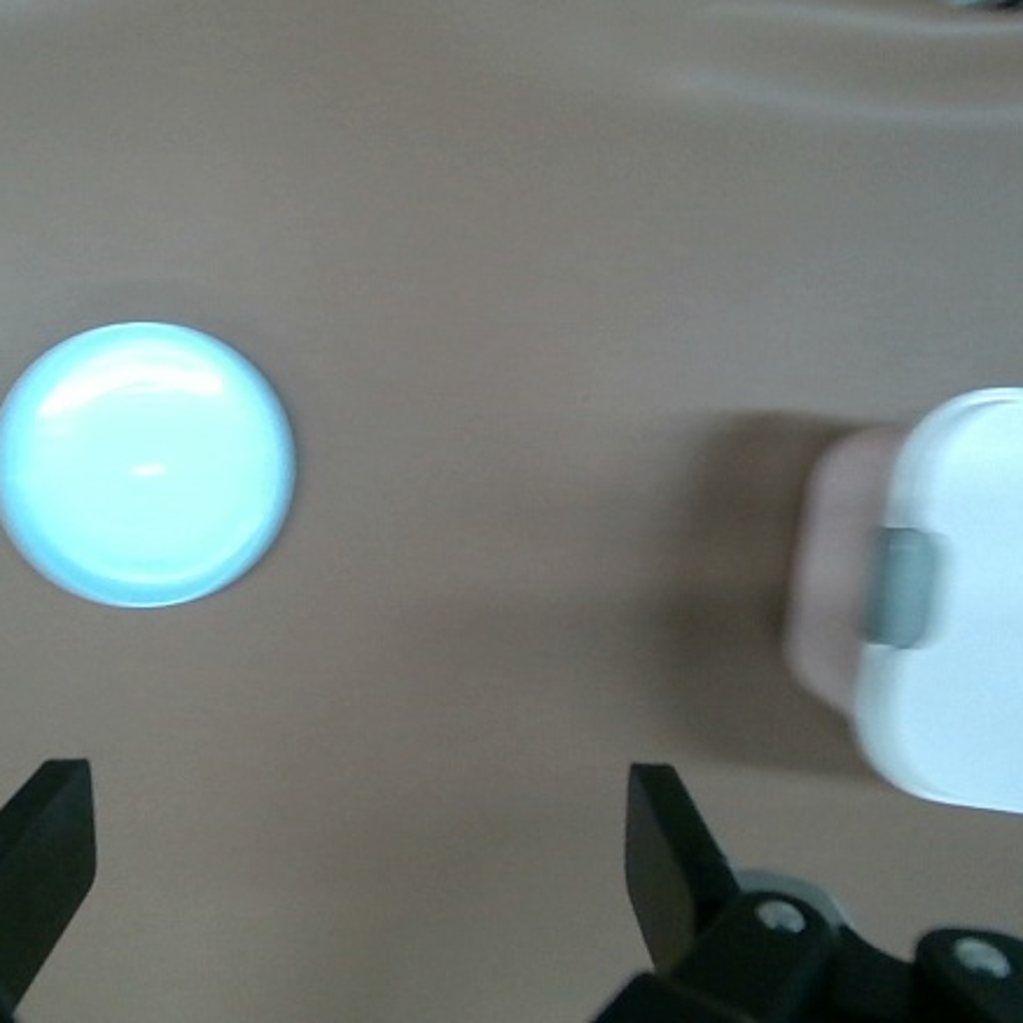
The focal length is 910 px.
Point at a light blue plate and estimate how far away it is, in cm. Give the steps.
Location: (141, 456)
Endpoints: (142, 323), (142, 606)
Apparent span = 606 - 323 = 283 px
Physical span: about 18.6 cm
Depth = focal length * physical span / apparent span = 910 * 18.6 / 283 = 59.8 cm
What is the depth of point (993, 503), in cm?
49.9
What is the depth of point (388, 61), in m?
0.61
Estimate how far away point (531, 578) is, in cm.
63.5
